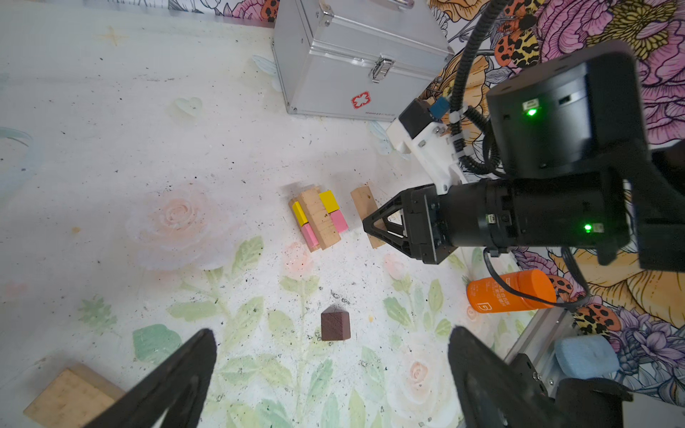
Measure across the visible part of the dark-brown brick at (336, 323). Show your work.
Actual size ≈ 3.6 cm
Edge pixels: (320, 323), (349, 323)
Size in the image = 349 - 320 = 29 px
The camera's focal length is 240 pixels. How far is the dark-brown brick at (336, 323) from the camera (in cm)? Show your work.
Depth = focal length · actual size / size in the image = 240 · 3.6 / 29 = 29.8 cm
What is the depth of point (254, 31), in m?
0.460
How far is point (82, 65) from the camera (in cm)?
30.7
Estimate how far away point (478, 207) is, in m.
0.203
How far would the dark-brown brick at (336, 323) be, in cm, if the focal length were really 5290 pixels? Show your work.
Depth = focal length · actual size / size in the image = 5290 · 3.6 / 29 = 656.7 cm
